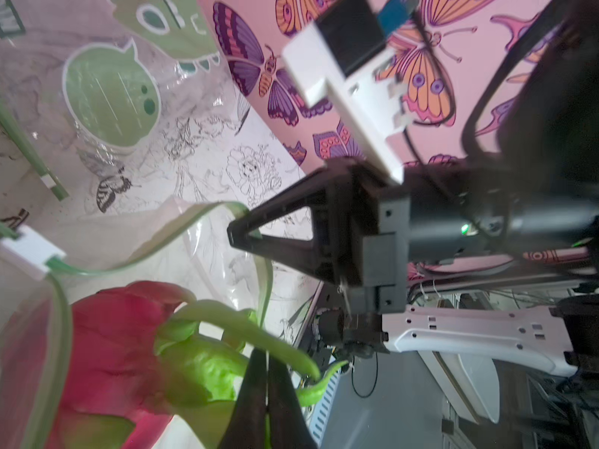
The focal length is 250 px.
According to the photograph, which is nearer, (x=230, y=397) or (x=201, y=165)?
(x=230, y=397)

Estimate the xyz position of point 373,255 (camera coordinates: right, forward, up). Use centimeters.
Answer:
(3.5, 12.8, -1.4)

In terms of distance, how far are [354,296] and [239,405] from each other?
8.7 centimetres

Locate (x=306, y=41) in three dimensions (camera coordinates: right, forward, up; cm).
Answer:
(0.3, 12.3, 8.4)

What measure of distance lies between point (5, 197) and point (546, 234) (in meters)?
0.488

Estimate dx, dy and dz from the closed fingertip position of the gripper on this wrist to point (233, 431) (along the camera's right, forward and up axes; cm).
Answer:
(-0.4, -3.6, 0.2)

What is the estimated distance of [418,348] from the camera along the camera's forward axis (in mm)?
393

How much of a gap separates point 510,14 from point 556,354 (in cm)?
41.3

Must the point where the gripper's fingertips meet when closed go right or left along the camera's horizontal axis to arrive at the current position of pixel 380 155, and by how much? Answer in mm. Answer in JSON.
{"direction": "right", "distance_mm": 52}

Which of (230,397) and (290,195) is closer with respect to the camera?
(230,397)

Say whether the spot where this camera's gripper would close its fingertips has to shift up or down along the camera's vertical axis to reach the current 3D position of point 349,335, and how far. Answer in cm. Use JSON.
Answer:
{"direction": "down", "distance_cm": 12.0}

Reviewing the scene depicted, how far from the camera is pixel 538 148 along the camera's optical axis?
12.2 cm

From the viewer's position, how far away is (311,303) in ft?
1.758

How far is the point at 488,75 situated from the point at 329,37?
0.439 meters

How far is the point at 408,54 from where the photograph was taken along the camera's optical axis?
1.487 ft

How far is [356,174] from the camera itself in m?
0.158

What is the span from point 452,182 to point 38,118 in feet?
1.554

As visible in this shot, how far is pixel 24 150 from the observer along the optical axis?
249 millimetres

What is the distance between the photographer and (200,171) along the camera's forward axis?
44.4 cm

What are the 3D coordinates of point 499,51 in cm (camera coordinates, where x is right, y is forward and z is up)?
(29.5, 41.2, 24.3)

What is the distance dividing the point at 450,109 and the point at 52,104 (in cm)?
63.6

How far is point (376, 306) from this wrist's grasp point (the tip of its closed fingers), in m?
0.072

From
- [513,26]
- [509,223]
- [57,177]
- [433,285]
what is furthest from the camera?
[433,285]

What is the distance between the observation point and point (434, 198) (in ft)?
0.489

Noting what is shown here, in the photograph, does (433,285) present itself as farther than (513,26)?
Yes

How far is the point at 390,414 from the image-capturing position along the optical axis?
61.0 centimetres

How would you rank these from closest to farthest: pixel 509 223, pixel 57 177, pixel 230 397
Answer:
pixel 230 397 → pixel 509 223 → pixel 57 177
